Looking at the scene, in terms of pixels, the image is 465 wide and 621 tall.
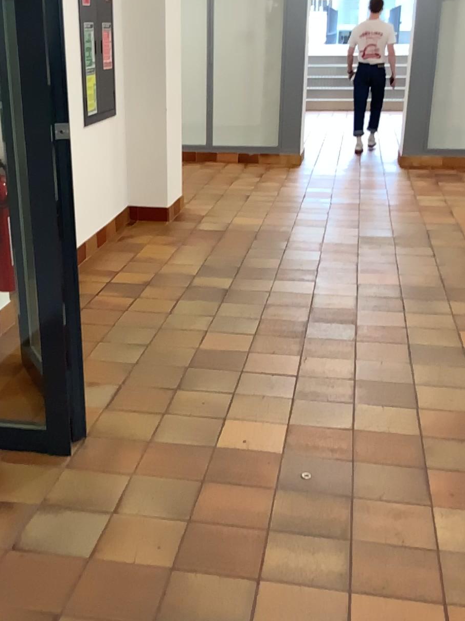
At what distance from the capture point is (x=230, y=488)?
276 centimetres

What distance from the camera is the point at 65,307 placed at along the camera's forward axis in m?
3.41

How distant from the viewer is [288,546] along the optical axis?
2.45 metres

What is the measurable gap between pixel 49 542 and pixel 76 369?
3.64 feet

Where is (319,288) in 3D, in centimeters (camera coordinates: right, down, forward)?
(51, -13, 484)

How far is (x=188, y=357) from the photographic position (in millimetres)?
3848

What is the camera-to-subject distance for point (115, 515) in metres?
2.57

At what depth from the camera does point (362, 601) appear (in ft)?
7.29

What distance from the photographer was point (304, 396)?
3.46 meters

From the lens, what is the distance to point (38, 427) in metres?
3.05

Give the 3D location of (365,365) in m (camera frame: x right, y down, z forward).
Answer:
(0.61, 0.25, 3.79)

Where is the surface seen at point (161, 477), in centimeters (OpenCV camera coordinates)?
(-25, 58, 281)

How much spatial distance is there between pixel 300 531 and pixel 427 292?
101 inches

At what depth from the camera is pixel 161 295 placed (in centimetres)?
467
